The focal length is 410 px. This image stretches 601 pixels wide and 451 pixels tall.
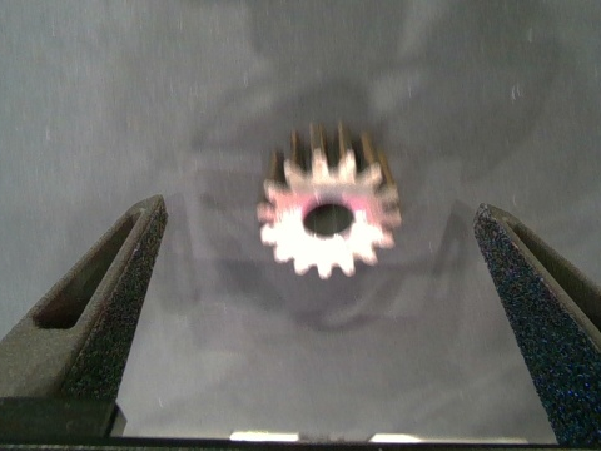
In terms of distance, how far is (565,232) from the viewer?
6.11 inches

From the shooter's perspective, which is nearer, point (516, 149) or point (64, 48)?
point (64, 48)

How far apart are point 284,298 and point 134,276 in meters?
0.082

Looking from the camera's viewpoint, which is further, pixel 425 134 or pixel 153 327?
pixel 153 327

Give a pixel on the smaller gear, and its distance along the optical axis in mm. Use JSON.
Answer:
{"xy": [329, 216], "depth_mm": 128}

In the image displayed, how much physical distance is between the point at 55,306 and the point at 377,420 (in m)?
0.198

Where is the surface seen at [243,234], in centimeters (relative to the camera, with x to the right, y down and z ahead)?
(-2.2, 0.4, 15.4)

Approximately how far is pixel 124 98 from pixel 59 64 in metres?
0.020

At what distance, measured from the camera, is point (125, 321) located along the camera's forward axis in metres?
0.095

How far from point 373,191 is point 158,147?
7.1 cm

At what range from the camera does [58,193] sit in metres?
0.142

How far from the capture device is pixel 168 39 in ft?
0.373

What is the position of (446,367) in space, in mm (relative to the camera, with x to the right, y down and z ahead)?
(71, 70, 201)

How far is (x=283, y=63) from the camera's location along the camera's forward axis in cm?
11.8

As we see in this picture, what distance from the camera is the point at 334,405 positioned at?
0.722ft

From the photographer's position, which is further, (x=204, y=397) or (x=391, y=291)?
(x=204, y=397)

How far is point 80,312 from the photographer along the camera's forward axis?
0.280ft

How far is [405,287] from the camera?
171 mm
